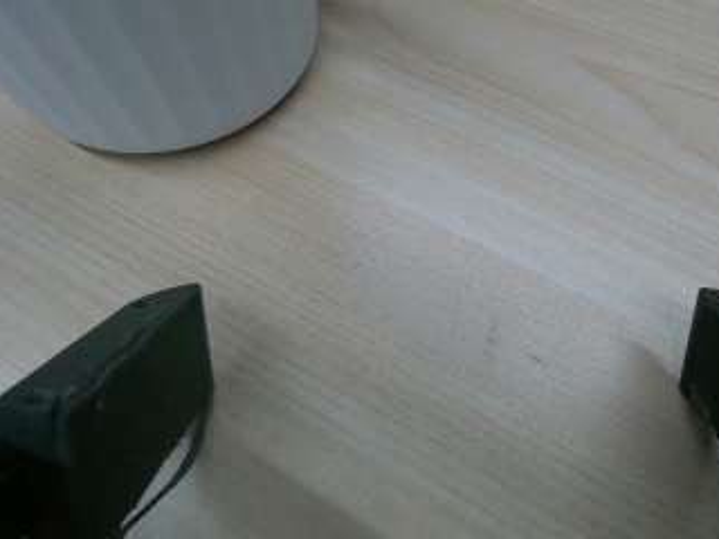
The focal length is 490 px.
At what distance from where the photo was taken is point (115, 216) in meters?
0.123

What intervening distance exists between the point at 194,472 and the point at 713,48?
0.176 metres

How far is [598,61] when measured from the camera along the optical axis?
136 millimetres

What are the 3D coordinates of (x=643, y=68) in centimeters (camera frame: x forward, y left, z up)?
(13.4, -8.2, 5.8)

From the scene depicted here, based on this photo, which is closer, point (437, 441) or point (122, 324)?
point (122, 324)

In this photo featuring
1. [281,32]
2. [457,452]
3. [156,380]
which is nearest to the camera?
[156,380]

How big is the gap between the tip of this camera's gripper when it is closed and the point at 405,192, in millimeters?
28

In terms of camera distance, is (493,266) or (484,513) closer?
(484,513)

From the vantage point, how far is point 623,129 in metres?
0.124

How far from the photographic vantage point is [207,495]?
0.093 m

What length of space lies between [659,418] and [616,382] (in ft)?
0.033

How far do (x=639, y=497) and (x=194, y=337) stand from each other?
8.4cm

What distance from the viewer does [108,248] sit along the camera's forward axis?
0.119 meters

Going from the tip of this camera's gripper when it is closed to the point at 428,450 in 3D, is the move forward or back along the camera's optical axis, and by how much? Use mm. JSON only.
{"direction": "back", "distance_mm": 18}

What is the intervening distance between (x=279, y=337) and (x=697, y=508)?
87 millimetres

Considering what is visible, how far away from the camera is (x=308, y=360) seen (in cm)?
10.3

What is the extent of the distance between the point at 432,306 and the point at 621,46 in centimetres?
10.2

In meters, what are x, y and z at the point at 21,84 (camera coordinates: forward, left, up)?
(0.106, 0.069, 0.038)

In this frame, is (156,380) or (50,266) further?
(50,266)

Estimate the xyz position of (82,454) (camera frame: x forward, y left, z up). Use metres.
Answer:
(0.057, 0.031, -0.021)

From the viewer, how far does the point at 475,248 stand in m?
0.112

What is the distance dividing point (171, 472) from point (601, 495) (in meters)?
0.080

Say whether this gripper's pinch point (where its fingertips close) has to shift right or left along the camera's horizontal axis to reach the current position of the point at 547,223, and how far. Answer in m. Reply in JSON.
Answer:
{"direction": "right", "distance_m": 0.026}

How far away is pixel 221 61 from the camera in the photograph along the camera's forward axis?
0.355 feet

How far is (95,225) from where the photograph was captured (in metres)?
0.122

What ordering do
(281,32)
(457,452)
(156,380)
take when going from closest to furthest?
(156,380), (457,452), (281,32)

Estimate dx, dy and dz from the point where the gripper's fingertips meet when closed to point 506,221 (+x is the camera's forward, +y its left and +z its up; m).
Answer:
(0.003, -0.017, 0.018)
